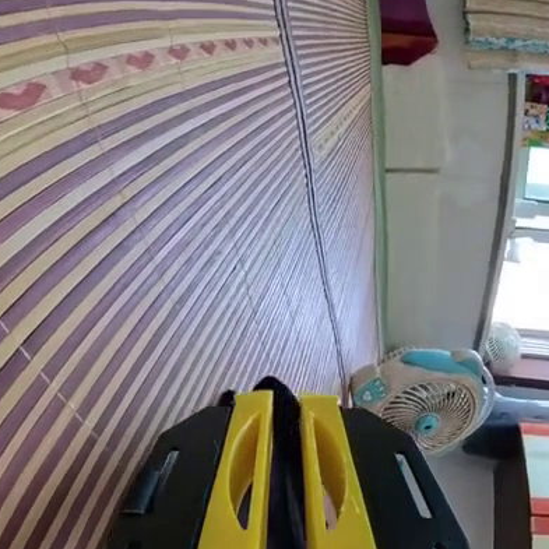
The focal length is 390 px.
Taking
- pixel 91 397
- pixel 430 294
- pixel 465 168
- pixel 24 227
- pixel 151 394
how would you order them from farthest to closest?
1. pixel 430 294
2. pixel 465 168
3. pixel 151 394
4. pixel 91 397
5. pixel 24 227

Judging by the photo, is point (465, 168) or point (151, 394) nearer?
point (151, 394)

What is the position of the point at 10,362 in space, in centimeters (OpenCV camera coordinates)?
(-9.7, 2.6, 12.3)

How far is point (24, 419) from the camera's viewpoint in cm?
12.4

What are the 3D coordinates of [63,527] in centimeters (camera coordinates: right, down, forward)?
(-9.3, 10.1, 12.9)

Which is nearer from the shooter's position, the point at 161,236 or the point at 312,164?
the point at 161,236

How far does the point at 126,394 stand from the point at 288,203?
311mm

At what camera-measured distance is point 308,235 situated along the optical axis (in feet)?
1.784

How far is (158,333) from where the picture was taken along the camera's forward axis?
214 mm

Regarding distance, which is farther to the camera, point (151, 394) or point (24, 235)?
point (151, 394)

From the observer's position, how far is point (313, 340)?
54.3 centimetres

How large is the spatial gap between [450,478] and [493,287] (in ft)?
3.938

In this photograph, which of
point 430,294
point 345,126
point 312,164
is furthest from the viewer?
point 430,294

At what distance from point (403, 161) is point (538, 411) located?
145.7 centimetres

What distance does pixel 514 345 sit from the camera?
2.116 m

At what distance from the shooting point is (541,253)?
6.663 ft

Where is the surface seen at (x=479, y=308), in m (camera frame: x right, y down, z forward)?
(1.112, 0.129, 1.985)

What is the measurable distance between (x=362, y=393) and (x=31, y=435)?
0.806 m

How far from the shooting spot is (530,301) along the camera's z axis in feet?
7.317

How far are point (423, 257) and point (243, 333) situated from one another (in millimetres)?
1760

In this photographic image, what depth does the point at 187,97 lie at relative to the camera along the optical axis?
0.820 ft

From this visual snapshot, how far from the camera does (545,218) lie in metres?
1.888

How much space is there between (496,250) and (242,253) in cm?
183.5
